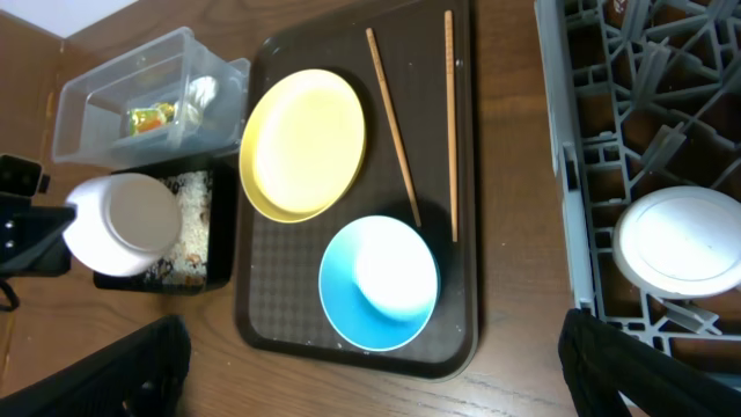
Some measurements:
### If the white cup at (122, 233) were moved to the opposite side of the gripper, would it then be to the left of the gripper from the camera's view?
1: yes
2: no
2: no

### Would turning the camera left swing it away from or toward the white cup?
1: toward
2: away from
1: toward

